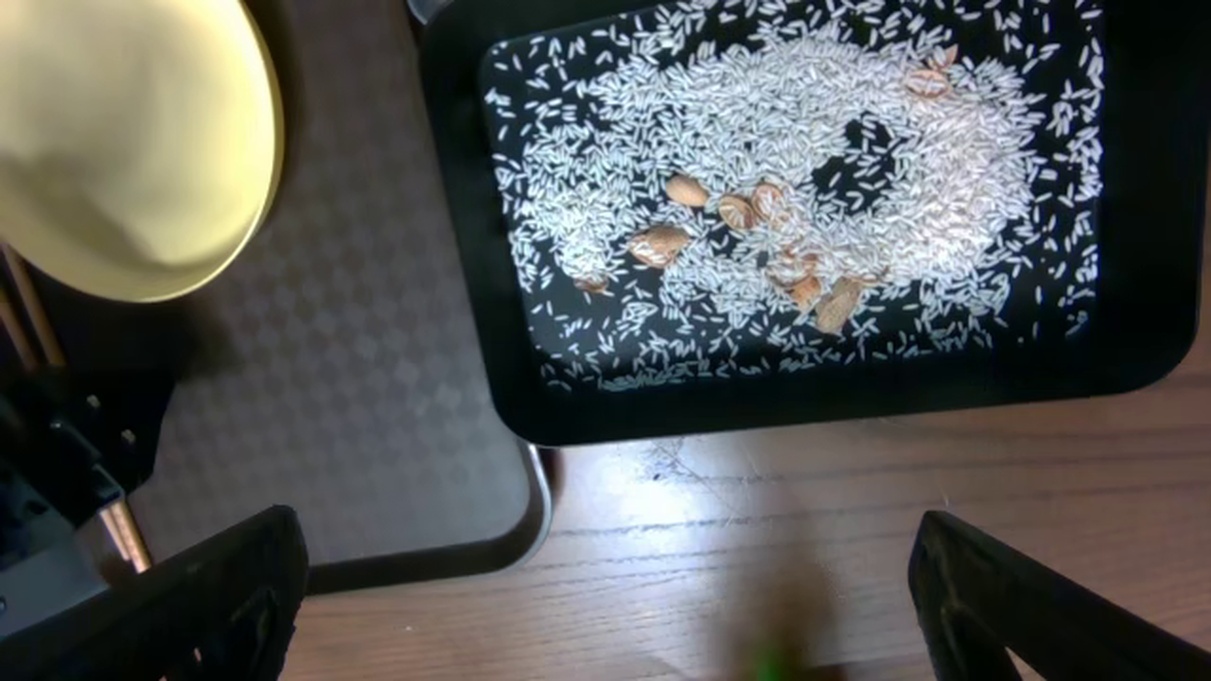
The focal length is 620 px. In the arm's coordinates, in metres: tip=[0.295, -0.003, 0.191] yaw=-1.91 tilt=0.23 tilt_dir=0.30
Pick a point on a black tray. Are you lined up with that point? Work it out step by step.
Black tray: pixel (1132, 341)
Going straight down, the gripper lands at: (662, 311)
Offset right in the picture ≈ 0.194 m
Offset up in the picture ≈ -0.003 m
Picture right, in the arm's axes = (cos(yaw), sin(yaw)) = (cos(-1.91), sin(-1.91)) = (-0.333, -0.943)
Picture up, in the arm's axes = (-sin(yaw), cos(yaw)) = (0.943, -0.333)
Move = offset right × picture right + offset up × picture up = 0.194 × (-0.333, -0.943) + (-0.003) × (0.943, -0.333) = (-0.067, -0.182) m
Goal = tip + move = (0.295, -0.003) + (-0.067, -0.182) = (0.228, -0.185) m
Distance to move = √((-0.067)² + (-0.182)²) = 0.194 m
Lined up (within 0.02 m)? 0.194 ≥ 0.02, so no
